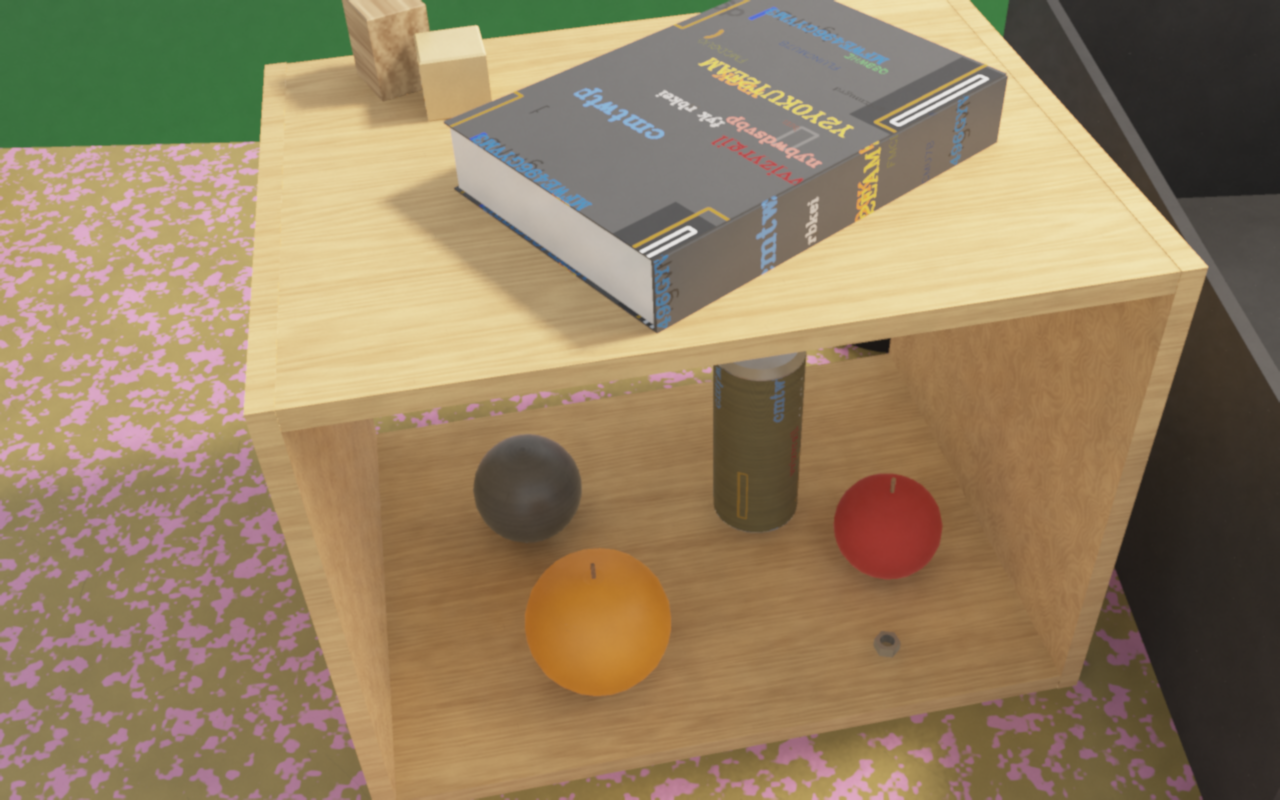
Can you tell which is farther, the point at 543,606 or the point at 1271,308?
the point at 1271,308

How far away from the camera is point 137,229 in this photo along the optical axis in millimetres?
1103

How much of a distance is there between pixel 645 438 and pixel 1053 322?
30.6cm

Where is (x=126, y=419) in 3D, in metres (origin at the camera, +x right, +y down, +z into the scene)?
(-0.369, 0.014, 0.919)

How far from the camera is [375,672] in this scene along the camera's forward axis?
2.186 ft

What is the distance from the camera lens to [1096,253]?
1.765ft

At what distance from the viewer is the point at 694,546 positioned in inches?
31.20

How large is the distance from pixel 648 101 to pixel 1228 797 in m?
0.442

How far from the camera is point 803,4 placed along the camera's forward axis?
645 millimetres

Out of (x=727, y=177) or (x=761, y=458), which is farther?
(x=761, y=458)

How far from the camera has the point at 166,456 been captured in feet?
2.916

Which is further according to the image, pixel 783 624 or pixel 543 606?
pixel 783 624

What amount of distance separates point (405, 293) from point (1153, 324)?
1.054 ft

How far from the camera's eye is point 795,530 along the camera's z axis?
0.799m

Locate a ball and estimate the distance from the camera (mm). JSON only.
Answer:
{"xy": [527, 488], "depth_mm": 756}

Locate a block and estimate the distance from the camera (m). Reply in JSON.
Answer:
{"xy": [452, 71], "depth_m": 0.627}

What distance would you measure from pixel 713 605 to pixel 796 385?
14.1cm

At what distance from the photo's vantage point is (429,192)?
0.594 m

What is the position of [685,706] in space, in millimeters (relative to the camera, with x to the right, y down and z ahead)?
(25, 169, 706)
